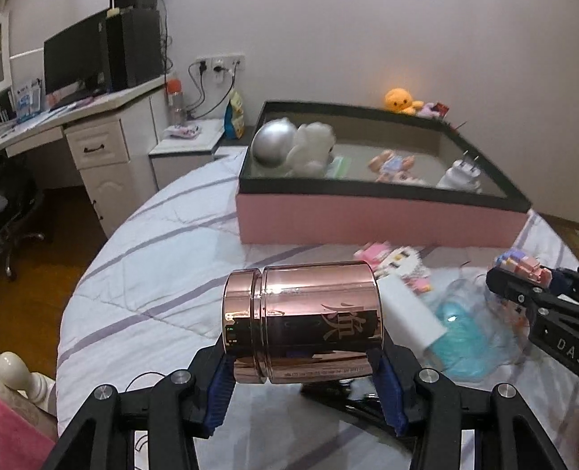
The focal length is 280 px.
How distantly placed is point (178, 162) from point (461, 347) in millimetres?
1119

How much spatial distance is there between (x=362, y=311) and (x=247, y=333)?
39mm

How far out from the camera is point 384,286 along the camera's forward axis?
0.465 ft

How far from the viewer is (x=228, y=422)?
0.11m

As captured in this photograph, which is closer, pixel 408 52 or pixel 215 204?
pixel 215 204

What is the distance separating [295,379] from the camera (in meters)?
0.09

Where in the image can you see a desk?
[62,114]

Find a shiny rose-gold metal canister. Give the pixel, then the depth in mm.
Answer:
(304, 320), 86 mm

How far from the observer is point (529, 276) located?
132 mm

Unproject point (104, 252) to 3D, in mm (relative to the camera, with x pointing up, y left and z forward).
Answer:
(-12, 160, 199)

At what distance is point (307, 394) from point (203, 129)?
1241mm

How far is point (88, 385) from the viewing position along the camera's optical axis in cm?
11.2

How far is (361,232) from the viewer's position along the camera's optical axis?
8.17 inches

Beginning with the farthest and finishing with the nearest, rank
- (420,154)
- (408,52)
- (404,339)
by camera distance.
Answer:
(408,52), (420,154), (404,339)

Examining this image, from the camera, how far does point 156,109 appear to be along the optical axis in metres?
1.01

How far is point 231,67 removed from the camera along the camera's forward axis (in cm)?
110.2

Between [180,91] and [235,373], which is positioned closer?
[235,373]

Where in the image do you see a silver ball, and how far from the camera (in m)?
[272,143], 0.200 m

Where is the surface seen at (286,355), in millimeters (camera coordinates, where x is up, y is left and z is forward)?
(-39, 1, 84)

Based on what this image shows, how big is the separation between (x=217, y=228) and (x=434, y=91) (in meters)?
1.38
